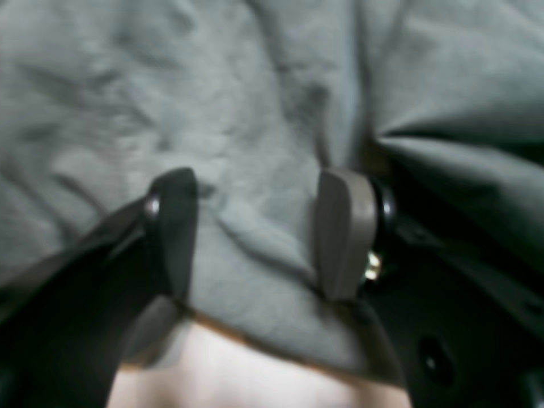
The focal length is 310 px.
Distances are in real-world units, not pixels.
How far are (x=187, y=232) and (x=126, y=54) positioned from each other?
7.7 cm

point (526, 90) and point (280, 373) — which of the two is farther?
point (280, 373)

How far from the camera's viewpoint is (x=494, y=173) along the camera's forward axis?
0.094 meters

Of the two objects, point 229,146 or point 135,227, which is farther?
point 229,146

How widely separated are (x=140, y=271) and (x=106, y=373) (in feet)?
0.083

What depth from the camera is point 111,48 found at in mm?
120

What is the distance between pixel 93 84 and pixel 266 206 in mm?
84

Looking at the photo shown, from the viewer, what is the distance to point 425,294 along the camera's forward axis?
7.3cm

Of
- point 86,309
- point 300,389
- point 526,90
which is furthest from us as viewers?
point 300,389

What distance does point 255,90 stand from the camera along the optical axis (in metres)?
0.117

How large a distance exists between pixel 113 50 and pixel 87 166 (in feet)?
0.156

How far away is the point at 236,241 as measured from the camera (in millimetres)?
116

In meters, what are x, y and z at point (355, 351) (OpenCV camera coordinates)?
(0.031, 0.055, 0.114)

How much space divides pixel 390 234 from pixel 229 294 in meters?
0.063

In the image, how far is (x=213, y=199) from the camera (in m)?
0.117

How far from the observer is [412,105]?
3.87 inches

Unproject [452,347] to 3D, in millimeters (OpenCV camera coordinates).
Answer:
(38, 31, 66)

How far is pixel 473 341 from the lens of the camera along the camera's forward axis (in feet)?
0.201

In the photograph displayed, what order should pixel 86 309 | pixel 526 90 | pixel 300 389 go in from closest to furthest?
pixel 86 309 < pixel 526 90 < pixel 300 389

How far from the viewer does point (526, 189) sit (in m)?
0.093

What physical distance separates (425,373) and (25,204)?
0.493 feet

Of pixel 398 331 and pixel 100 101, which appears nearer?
pixel 398 331

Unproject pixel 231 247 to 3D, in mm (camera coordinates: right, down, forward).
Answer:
(-15, 17, 116)
